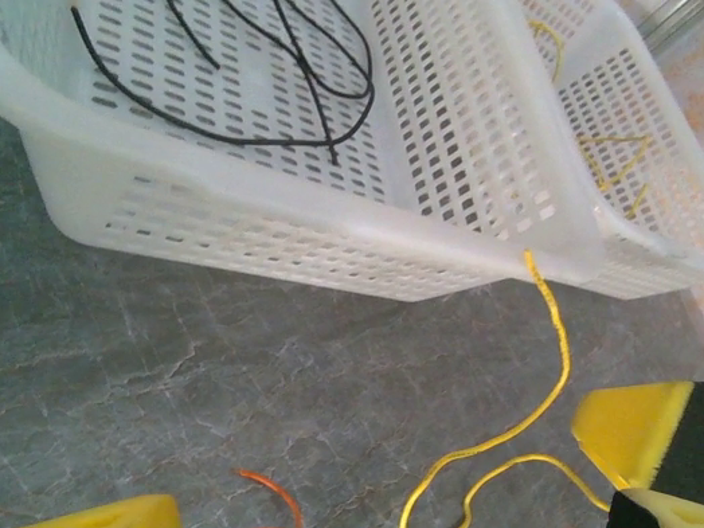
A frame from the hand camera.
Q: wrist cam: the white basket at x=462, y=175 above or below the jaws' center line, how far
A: Up: 1.3 cm.
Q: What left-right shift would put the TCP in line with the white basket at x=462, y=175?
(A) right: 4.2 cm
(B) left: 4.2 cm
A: A
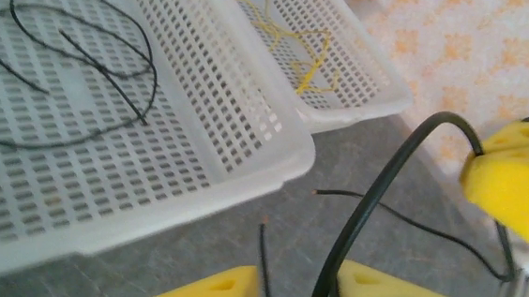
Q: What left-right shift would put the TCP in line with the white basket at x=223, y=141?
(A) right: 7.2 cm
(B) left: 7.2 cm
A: B
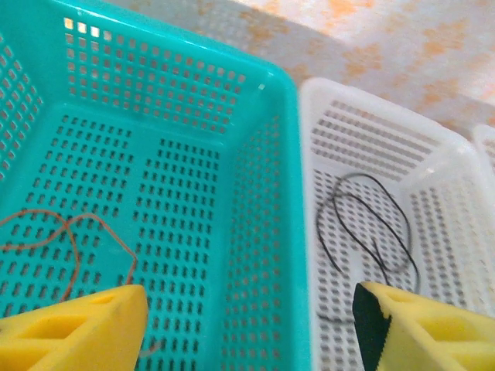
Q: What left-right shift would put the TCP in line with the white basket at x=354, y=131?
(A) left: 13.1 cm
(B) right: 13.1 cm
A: B
